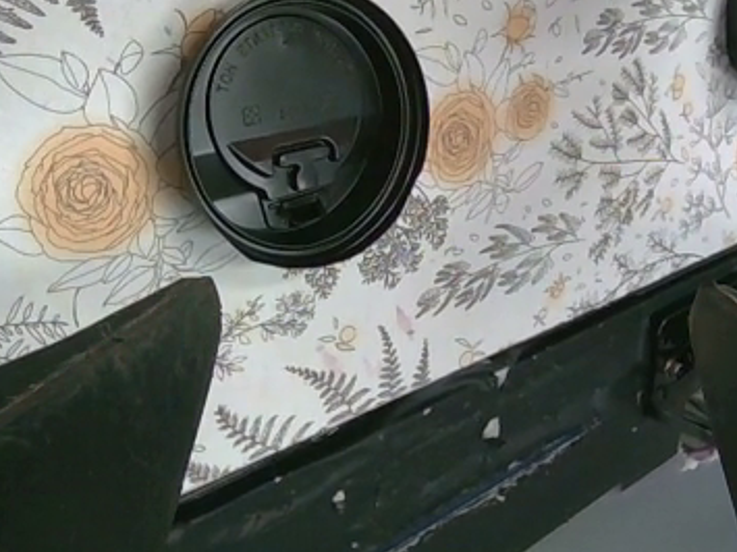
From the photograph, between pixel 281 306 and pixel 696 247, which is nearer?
pixel 281 306

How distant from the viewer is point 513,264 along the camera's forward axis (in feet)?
1.23

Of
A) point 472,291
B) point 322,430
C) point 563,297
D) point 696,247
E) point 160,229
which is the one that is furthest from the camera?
point 696,247

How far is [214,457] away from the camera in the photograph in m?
0.30

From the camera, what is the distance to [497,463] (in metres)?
0.42

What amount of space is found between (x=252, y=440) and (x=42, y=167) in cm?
12.7

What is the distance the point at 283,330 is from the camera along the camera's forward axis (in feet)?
0.99

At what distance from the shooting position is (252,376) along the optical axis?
0.30 metres

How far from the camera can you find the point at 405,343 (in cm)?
34.4

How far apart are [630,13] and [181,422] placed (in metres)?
0.32

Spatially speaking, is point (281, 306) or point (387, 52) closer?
point (387, 52)

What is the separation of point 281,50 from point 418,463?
202mm

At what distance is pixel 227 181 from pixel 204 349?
0.13 metres

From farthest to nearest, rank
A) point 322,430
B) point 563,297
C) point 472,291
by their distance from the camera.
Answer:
point 563,297, point 472,291, point 322,430

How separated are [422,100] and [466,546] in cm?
23.8

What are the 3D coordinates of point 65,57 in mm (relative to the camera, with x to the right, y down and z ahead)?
(-82, -60, 228)

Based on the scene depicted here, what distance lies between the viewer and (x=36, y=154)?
9.13 inches

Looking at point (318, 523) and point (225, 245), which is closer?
point (225, 245)

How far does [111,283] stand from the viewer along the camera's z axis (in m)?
0.26

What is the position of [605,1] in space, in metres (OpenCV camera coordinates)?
(0.109, -0.127, 0.358)

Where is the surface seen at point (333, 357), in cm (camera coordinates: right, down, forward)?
(-1.3, 3.1, 32.2)

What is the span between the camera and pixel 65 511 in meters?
0.10

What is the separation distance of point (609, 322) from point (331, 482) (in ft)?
0.60
